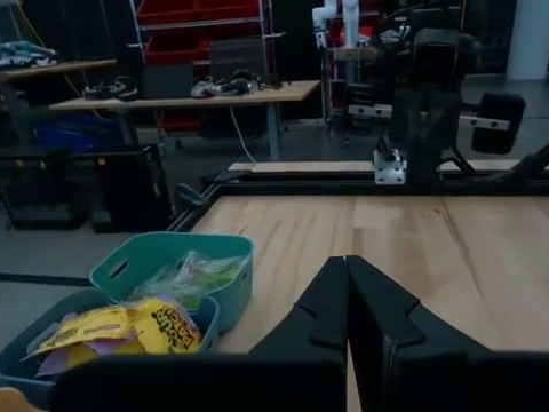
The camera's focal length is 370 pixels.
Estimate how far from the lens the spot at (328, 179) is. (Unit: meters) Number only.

0.680

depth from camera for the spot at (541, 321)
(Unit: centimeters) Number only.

32.9

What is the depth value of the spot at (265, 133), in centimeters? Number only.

286.8

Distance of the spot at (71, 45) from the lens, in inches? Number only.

144.7

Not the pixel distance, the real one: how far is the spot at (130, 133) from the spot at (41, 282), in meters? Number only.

1.380

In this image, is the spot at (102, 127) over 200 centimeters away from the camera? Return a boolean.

True

